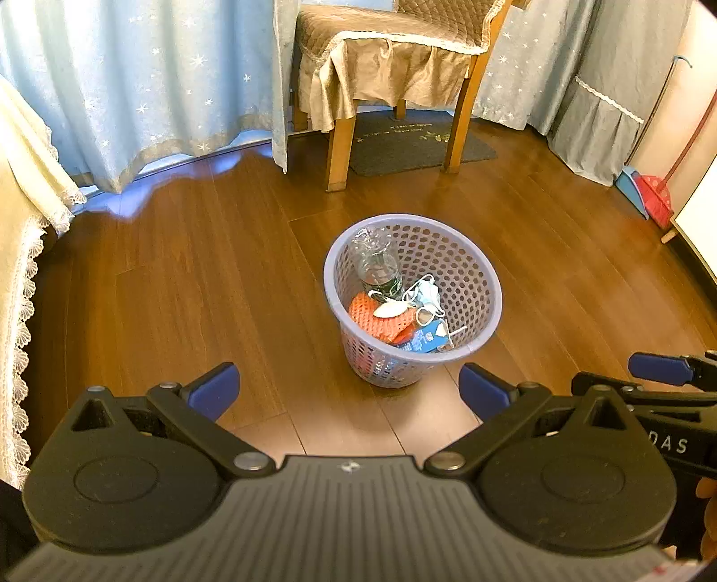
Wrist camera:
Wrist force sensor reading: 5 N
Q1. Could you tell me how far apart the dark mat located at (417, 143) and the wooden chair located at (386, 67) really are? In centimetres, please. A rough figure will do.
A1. 51 centimeters

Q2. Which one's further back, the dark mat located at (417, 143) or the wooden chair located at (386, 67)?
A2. the dark mat

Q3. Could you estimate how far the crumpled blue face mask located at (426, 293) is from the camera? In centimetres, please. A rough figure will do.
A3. 52 centimeters

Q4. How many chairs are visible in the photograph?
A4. One chair

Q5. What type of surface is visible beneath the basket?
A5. A brown wooden floor

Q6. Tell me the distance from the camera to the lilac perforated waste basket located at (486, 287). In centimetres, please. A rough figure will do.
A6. 45 centimeters

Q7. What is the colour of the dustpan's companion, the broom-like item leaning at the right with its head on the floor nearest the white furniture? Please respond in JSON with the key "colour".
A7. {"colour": "red"}

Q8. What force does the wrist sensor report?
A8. 5 N

